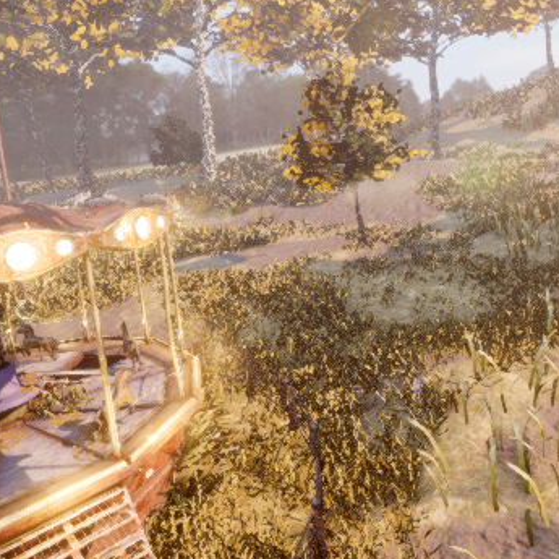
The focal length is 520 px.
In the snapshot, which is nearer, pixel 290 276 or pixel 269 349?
pixel 269 349

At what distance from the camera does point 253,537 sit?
28.6 feet

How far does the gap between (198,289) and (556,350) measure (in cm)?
1132

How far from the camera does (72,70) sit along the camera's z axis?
4651 centimetres

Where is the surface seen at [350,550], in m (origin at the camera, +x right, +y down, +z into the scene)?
(1.09, 4.03, 8.58)

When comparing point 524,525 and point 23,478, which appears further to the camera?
point 23,478

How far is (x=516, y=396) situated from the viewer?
10487mm

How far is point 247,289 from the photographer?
1850cm

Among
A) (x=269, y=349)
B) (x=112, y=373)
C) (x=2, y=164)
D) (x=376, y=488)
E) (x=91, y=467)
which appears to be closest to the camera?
(x=91, y=467)

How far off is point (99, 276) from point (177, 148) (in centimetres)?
2510

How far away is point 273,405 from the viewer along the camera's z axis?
42.0 feet

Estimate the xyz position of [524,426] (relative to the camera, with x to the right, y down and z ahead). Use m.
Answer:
(4.40, 2.57, 9.79)

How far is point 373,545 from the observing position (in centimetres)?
814

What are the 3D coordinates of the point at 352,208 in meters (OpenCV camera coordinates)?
(4.10, -4.14, 28.84)

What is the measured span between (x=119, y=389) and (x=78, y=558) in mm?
2649

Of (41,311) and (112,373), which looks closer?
(112,373)

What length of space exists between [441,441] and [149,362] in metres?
6.64

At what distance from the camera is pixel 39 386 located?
1075 cm

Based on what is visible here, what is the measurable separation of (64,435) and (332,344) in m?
7.24

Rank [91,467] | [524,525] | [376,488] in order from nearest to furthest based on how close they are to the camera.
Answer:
1. [524,525]
2. [91,467]
3. [376,488]

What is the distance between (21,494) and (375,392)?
7.46 metres

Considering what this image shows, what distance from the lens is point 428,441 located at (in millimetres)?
10018

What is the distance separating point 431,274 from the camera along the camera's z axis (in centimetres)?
1728
